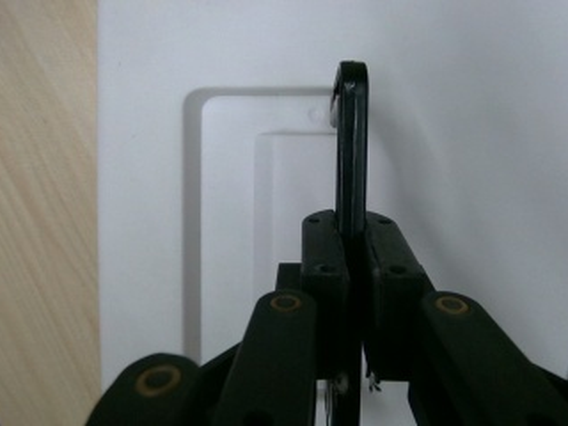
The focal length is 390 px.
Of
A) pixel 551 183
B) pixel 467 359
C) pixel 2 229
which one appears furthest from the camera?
pixel 2 229

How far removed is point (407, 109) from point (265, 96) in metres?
0.07

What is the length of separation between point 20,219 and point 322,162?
0.481 feet

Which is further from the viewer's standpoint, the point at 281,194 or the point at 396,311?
the point at 281,194

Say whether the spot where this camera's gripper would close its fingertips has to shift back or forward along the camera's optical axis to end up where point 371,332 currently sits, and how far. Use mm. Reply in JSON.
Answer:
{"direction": "back", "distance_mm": 34}

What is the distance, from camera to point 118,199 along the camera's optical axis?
186mm

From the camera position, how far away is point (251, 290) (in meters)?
0.18

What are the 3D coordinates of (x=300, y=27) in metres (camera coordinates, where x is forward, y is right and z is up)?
(0.174, 0.008, 0.084)

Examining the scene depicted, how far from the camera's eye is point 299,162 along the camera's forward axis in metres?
0.17

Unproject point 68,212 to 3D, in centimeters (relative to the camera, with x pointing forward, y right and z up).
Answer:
(18.9, -10.2, 0.0)

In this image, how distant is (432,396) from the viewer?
65 millimetres

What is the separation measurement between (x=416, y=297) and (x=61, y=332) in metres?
0.18

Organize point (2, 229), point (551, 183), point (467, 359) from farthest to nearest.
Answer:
point (2, 229) → point (551, 183) → point (467, 359)

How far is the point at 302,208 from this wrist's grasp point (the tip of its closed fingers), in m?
0.06

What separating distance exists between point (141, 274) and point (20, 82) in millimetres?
106

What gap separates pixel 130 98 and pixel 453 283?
0.17m

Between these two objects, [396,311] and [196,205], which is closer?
[396,311]

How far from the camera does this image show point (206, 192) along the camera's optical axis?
18.3cm

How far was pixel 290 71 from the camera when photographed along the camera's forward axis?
0.18 meters

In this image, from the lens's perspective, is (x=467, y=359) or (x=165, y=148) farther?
(x=165, y=148)

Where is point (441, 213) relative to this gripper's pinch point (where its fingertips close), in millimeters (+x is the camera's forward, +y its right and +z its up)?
(63, 57, 6)

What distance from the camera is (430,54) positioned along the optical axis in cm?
17.0

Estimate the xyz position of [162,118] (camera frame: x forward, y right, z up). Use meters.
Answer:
(0.182, -0.056, 0.044)

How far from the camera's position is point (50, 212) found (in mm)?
189

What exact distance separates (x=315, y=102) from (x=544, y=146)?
0.11 meters

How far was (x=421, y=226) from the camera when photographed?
0.575 ft

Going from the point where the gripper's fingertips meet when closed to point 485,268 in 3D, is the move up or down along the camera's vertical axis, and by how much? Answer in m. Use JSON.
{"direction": "down", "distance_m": 0.020}
